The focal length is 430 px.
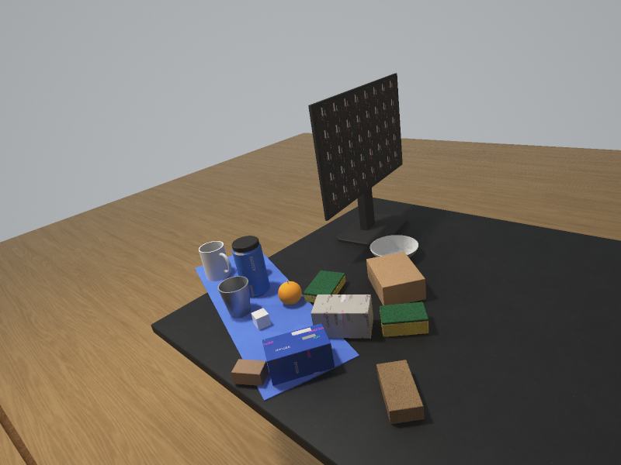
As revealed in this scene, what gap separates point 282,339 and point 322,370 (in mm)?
102

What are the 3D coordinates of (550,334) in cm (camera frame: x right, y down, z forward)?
(48.4, 20.6, 86.0)

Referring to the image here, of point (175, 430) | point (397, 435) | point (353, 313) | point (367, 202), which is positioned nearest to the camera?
point (397, 435)

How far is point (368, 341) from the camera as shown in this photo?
923mm

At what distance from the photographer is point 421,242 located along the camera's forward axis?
1294 millimetres

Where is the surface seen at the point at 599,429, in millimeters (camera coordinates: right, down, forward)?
(446, 305, 659)

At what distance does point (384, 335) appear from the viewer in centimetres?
92.3

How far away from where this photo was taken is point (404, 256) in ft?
3.646

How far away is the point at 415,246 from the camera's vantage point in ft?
4.004

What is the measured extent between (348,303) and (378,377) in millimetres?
181

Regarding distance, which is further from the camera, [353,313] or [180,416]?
[180,416]

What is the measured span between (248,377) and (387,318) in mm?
316

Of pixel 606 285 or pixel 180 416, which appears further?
pixel 180 416

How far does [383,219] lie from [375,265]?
39.6 cm

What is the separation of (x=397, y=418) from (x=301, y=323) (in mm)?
351

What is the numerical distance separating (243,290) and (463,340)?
1.674ft

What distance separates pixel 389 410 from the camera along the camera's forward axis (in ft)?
2.339

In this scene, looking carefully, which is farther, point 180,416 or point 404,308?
point 180,416

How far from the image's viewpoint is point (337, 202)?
1204 millimetres

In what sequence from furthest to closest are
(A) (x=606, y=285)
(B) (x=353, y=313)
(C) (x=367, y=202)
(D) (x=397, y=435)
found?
(C) (x=367, y=202), (A) (x=606, y=285), (B) (x=353, y=313), (D) (x=397, y=435)

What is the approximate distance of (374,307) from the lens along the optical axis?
40.60 inches

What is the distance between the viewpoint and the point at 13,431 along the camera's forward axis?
1599mm

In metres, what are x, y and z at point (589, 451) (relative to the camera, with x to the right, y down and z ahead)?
(0.412, 0.324, 0.630)
